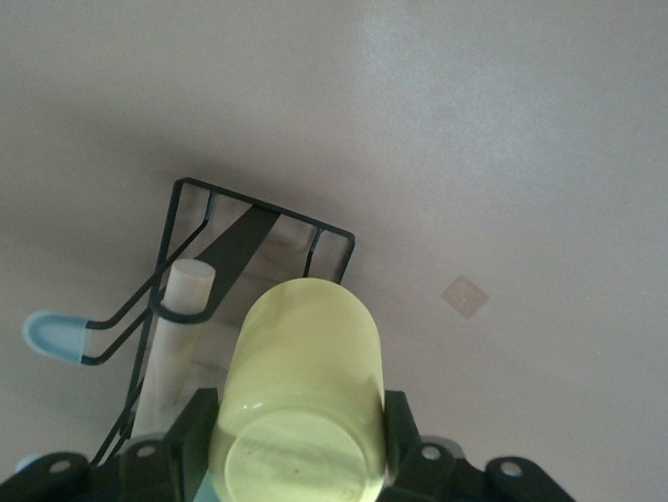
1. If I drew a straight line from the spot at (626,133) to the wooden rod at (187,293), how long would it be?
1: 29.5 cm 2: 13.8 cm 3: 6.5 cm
1
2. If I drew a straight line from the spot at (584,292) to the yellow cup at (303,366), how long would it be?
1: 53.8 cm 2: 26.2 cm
2
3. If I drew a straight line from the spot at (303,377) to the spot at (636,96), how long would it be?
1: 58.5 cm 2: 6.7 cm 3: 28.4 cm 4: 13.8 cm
3
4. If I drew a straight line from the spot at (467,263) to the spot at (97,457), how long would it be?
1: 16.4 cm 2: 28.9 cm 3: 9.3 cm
2
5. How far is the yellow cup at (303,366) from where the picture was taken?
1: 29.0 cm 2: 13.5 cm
2
